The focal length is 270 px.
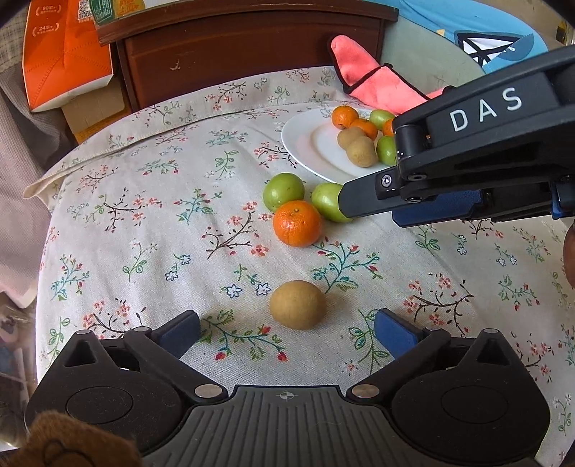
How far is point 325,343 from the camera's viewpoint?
144mm

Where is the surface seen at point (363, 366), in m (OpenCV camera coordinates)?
(0.042, 0.066, 0.136)

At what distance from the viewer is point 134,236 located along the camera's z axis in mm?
196

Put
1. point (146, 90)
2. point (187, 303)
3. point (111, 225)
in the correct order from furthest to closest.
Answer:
point (146, 90), point (111, 225), point (187, 303)

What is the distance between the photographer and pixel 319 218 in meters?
0.179

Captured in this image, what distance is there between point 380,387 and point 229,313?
113 millimetres

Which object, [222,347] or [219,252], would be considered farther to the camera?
[219,252]

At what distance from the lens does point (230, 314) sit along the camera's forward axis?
0.156 meters

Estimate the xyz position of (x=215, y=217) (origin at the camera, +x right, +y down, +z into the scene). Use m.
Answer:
(-0.058, -0.024, 0.207)

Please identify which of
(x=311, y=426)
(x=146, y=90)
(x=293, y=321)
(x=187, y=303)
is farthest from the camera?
(x=146, y=90)

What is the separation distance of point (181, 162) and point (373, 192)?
21.4 centimetres

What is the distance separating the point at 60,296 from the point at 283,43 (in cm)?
43.1

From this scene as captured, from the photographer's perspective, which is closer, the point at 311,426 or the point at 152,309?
the point at 311,426

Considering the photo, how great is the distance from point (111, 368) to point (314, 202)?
0.552 ft

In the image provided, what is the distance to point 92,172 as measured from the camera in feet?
0.840

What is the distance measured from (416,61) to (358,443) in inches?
21.03

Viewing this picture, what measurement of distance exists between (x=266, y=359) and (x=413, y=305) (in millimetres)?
97

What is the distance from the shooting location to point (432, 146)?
0.061 m

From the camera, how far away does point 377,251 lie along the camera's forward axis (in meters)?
0.183

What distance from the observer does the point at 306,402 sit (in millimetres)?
57

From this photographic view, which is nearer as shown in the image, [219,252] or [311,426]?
[311,426]

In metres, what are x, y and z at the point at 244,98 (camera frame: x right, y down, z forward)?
(-0.062, -0.210, 0.332)

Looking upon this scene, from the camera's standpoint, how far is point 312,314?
0.139 metres
